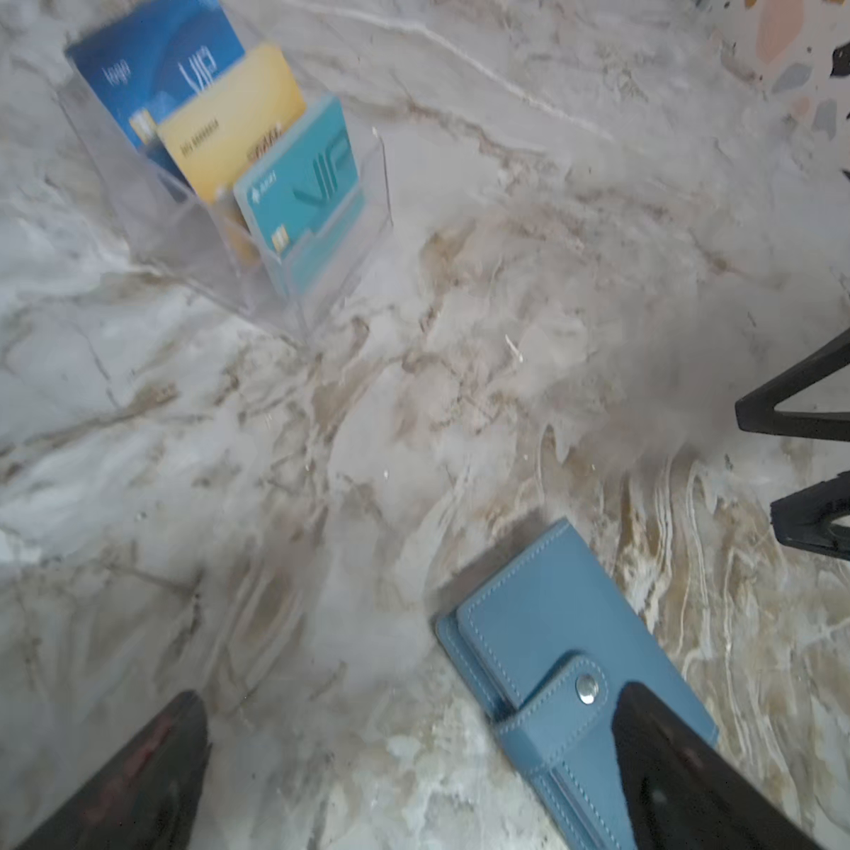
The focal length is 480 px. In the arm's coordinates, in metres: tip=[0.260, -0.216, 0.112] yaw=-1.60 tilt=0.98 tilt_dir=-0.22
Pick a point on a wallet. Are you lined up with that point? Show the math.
Wallet: at (547, 642)
Going straight down, the gripper lands at: (331, 722)
Gap right in the image ~ 0.083 m
Gap up in the image ~ 0.026 m
Image right, in the arm's axes = (cos(yaw), sin(yaw)) = (cos(-1.60), sin(-1.60)) = (-0.029, -1.000)
Image up, in the arm's axes = (-sin(yaw), cos(yaw)) = (1.000, -0.029)
Move = gap right * image right + gap up * image up = 0.083 * (-0.029, -1.000) + 0.026 * (1.000, -0.029) = (0.024, -0.084) m
Goal = tip + move = (0.260, -0.216) + (0.024, -0.084) = (0.284, -0.300) m
Length of the move = sqrt(0.024**2 + (-0.084)**2) = 0.087 m
Lined up (within 0.02 m)? 0.087 >= 0.02, so no
